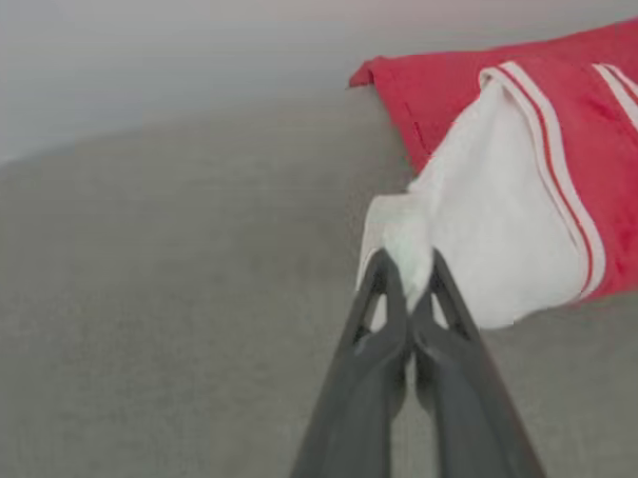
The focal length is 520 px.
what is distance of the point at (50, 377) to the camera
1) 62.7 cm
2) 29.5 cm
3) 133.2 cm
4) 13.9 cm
2
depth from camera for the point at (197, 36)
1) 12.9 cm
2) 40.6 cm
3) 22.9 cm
2
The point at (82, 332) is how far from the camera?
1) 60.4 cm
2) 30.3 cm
2
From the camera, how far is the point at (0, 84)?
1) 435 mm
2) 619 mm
1
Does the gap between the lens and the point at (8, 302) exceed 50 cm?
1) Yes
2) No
2
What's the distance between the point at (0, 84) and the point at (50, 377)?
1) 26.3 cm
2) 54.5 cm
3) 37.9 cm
1
